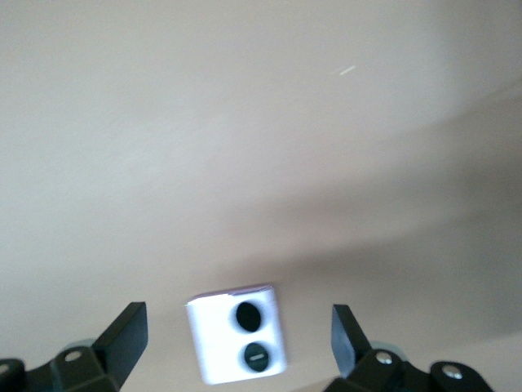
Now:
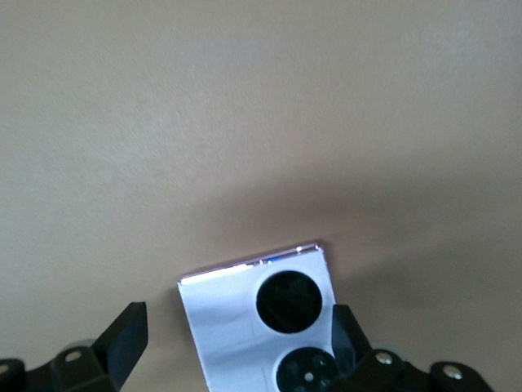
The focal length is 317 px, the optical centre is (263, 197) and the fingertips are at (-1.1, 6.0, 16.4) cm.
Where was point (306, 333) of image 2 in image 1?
[255, 334]
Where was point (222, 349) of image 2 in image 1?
[211, 344]
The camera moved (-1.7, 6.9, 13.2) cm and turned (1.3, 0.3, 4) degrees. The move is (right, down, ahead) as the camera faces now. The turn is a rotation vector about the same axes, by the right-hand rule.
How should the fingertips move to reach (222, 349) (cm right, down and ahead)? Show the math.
Same point in image 1: (211, 344)
Lens distortion: small
Without the rotation = (211, 344) rotated by (-1.3, -0.3, -4) degrees = (219, 356)
Parallax in y = 356 - 349 = 7 px, too small to triangulate
Depth by eye ~ 16.0 cm
Right of the camera = (x - centre x) * depth / focal length = (222 - 263) * 16.0 / 317 = -2.1 cm
Down from the camera = (y - centre y) * depth / focal length = (349 - 197) * 16.0 / 317 = 7.7 cm
From the fingertips = (right, down, depth) - fingertips = (-2.1, 7.7, 16.0) - (-1.1, 6.0, 16.4) = (-1.0, 1.7, -0.4) cm
Between the fingers? maybe
